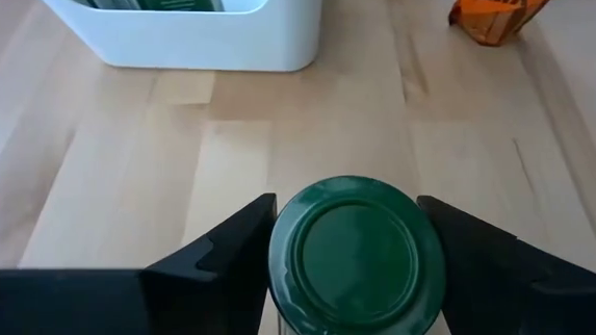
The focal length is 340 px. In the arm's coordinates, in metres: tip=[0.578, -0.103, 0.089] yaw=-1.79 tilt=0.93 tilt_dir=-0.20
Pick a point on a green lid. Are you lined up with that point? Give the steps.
Green lid: at (356, 253)
Where the gripper would land, going straight down: (339, 210)
Error right in the image ≈ 0.002 m
Error up in the image ≈ -0.019 m
Image right, in the arm's axes = (cos(yaw), sin(yaw)) = (cos(-1.79), sin(-1.79)) = (-0.217, -0.976)
Image up, in the arm's axes = (-sin(yaw), cos(yaw)) = (0.976, -0.217)
Move = error right * image right + error up * image up = 0.002 * (-0.217, -0.976) + (-0.019) * (0.976, -0.217) = (-0.019, 0.002) m
Goal = tip + move = (0.578, -0.103) + (-0.019, 0.002) = (0.559, -0.101) m
Distance to move = sqrt((-0.019)^2 + 0.002^2) = 0.019 m
Lined up (within 0.02 m)? 0.019 < 0.02, so yes
